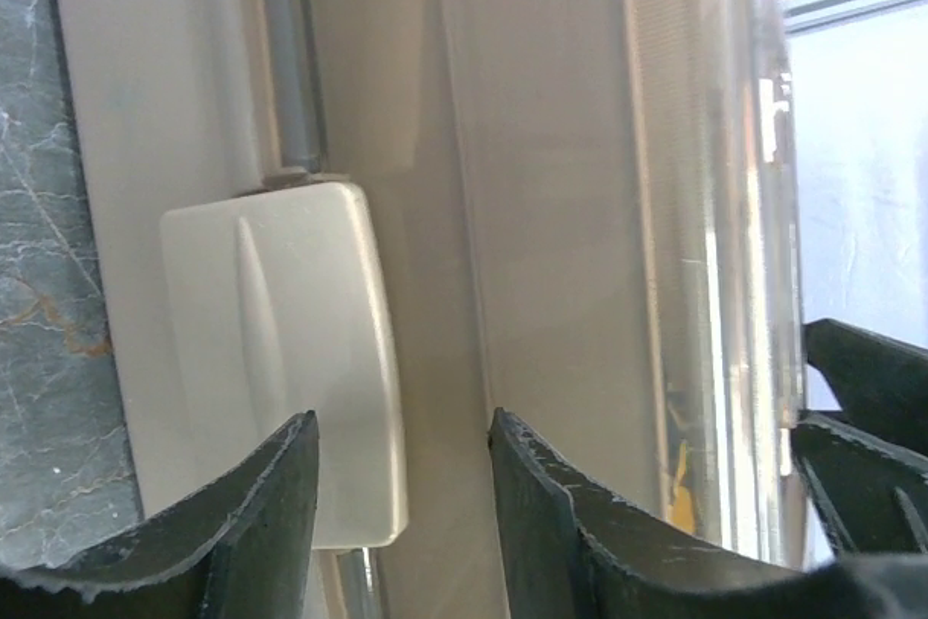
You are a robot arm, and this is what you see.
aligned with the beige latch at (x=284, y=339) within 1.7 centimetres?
no

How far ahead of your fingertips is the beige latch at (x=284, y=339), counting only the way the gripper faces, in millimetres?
24 millimetres

